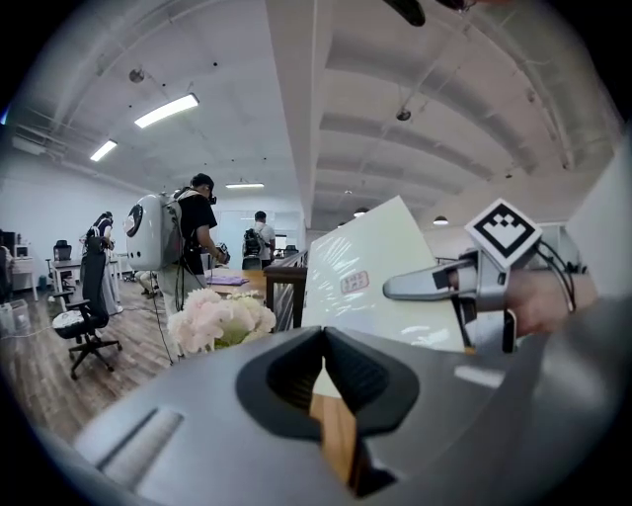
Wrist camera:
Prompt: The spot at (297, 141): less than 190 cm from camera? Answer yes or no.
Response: Yes.

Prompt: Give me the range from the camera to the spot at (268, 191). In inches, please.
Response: ~193.2 in.

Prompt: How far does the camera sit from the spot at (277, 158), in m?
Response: ~3.859 m.

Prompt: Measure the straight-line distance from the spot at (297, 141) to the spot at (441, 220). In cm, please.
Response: ~508.8 cm.

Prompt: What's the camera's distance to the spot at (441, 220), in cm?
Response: ~403.5 cm.

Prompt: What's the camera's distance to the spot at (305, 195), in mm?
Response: ~2837 mm.

